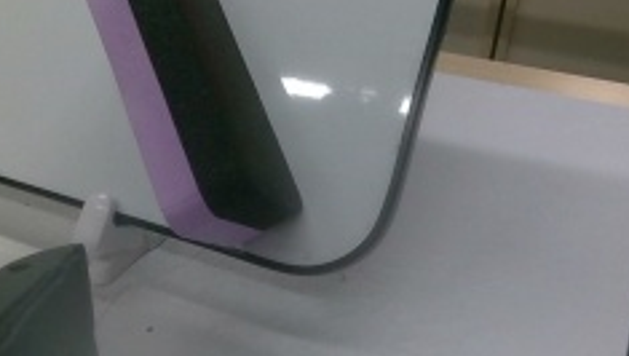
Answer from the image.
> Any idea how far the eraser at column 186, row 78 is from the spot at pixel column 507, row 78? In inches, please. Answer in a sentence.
The vector from the eraser at column 186, row 78 to the spot at pixel column 507, row 78 has a length of 14.5 inches.
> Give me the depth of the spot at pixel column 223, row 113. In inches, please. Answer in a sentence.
Measured from the camera, the spot at pixel column 223, row 113 is 6.5 inches away.
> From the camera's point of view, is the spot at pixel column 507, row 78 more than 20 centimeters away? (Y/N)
Y
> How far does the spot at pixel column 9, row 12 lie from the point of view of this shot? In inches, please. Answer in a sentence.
Looking through the camera, the spot at pixel column 9, row 12 is about 9.9 inches away.
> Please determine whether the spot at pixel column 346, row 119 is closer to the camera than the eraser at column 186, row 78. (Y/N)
N
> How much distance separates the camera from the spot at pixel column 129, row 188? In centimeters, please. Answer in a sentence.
Relative to the camera, the spot at pixel column 129, row 188 sits at a depth of 21.8 centimeters.
